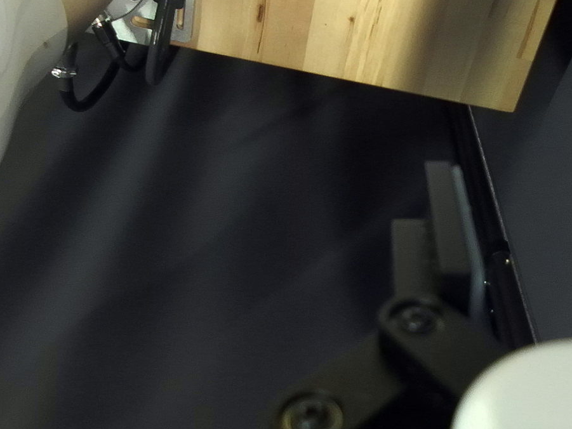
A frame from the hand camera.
Depth check: which is nearer the camera, pixel <462, 376> or pixel <403, 278>? -> Pixel <462, 376>.
Depth check: which is nearer the camera, pixel <171, 323> or pixel <409, 44>? -> Pixel <409, 44>.
Depth check: which is nearer the camera, pixel <63, 270> or pixel <480, 128>? -> Pixel <63, 270>.
Pixel <399, 427> is less than 2 inches from camera, true? -> No.
If you measured straight from pixel <63, 270> to pixel <403, 278> with a ruler, what would you get? Roughly is fine. Write numbers in words. -> Twenty-eight inches.
Give the 3D distance separating pixel <409, 44> and pixel <462, 376>. Roughly is fine. Write numbers in words. -> Twenty inches.
